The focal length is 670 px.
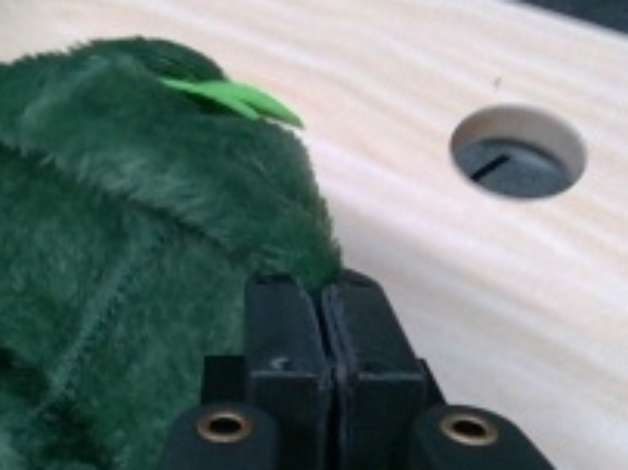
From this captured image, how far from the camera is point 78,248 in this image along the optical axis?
5.57 inches

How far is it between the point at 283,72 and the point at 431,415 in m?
0.247

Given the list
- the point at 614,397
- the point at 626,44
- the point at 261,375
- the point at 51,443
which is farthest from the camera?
the point at 626,44

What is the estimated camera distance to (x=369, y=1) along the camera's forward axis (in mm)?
327

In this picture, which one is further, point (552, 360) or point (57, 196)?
point (552, 360)

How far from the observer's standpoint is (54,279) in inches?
5.47

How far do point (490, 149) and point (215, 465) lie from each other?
244 millimetres

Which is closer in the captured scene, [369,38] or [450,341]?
[450,341]

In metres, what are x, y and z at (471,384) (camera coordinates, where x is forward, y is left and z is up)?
(0.211, -0.048, -0.046)

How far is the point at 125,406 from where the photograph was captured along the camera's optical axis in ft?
0.400

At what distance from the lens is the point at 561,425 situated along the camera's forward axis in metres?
0.203

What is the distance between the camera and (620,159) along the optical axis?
0.864ft

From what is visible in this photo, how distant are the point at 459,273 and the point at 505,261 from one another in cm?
1.7

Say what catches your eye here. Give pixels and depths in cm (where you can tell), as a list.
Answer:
- fabric [54,252]: 14.2 cm
- cloth [17,236]: 14.4 cm
- small bright green tag [227,100]

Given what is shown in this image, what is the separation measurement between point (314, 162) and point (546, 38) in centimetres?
12.1

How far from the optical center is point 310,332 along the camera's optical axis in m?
0.082

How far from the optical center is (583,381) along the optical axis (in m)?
0.211

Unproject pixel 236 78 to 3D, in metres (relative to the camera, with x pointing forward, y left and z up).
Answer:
(0.298, 0.035, 0.069)
